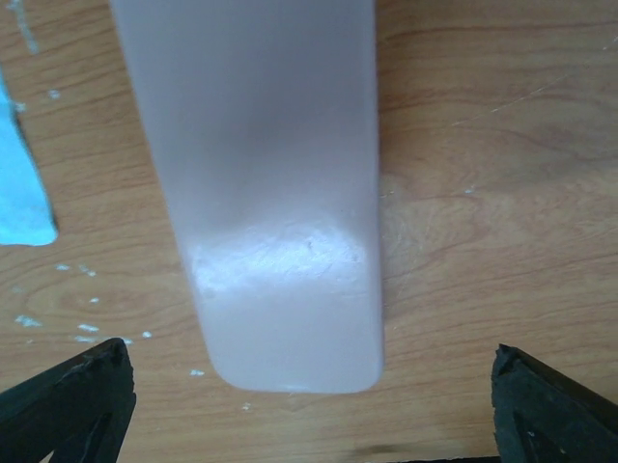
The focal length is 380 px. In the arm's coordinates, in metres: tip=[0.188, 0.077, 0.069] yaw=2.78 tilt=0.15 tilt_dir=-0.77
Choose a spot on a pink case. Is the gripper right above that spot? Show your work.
Pink case: at (256, 89)
Spot straight below the gripper: (327, 289)
Offset right in the picture: about -0.019 m
Offset up in the picture: about 0.061 m
Picture right, in the arm's axes = (cos(yaw), sin(yaw)) = (cos(2.78), sin(2.78)) = (-0.935, 0.354)
Picture up, in the arm's axes = (-sin(yaw), cos(yaw)) = (-0.354, -0.935)
Move = offset right * picture right + offset up * picture up = -0.019 * (-0.935, 0.354) + 0.061 * (-0.354, -0.935) = (-0.004, -0.064) m
Target = tip + move = (0.188, 0.077) + (-0.004, -0.064) = (0.184, 0.013) m
Length of the move = sqrt((-0.004)^2 + (-0.064)^2) = 0.064 m
Lined up (within 0.02 m)? 0.064 >= 0.02, so no
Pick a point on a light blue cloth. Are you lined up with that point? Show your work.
Light blue cloth: at (26, 219)
Spot straight below the gripper: (327, 289)
Offset right in the picture: about -0.136 m
Offset up in the picture: about 0.007 m
Picture right, in the arm's axes = (cos(yaw), sin(yaw)) = (cos(2.78), sin(2.78)) = (-0.935, 0.354)
Picture up, in the arm's axes = (-sin(yaw), cos(yaw)) = (-0.354, -0.935)
Move = offset right * picture right + offset up * picture up = -0.136 * (-0.935, 0.354) + 0.007 * (-0.354, -0.935) = (0.125, -0.055) m
Target = tip + move = (0.188, 0.077) + (0.125, -0.055) = (0.313, 0.022) m
Length of the move = sqrt(0.125^2 + (-0.055)^2) = 0.137 m
Lined up (within 0.02 m)? 0.137 >= 0.02, so no
